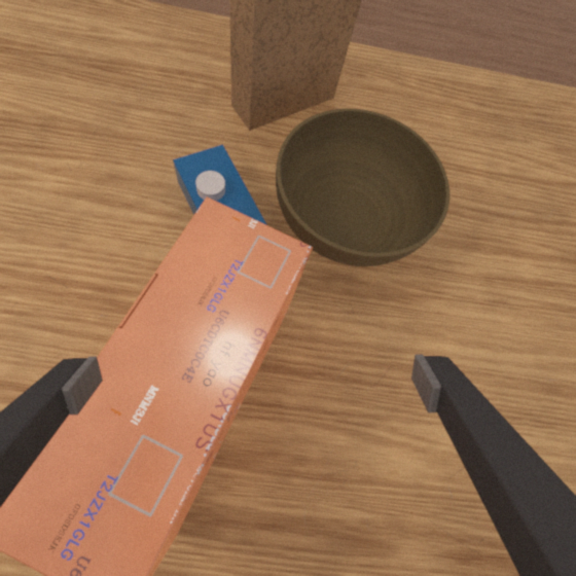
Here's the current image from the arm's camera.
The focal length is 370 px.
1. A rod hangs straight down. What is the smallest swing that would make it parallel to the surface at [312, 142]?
~20°
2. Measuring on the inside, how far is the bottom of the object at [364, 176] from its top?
~5.9 cm
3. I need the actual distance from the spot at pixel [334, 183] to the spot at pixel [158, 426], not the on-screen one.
~27.4 cm
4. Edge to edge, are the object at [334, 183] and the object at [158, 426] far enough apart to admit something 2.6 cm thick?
yes
